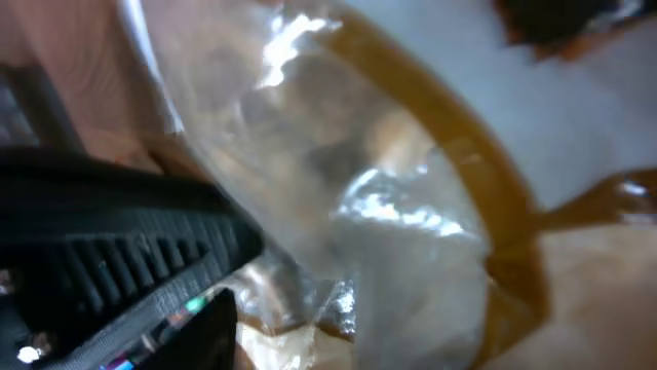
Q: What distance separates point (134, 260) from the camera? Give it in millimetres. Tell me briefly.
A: 96 mm from the camera.
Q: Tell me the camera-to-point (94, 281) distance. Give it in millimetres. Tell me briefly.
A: About 92 mm.
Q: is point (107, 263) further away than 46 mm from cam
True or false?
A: true
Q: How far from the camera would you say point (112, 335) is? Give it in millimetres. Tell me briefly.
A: Its depth is about 96 mm.
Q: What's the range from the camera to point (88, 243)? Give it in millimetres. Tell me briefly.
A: Roughly 90 mm.
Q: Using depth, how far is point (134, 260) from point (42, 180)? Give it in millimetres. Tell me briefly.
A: I get 31 mm.
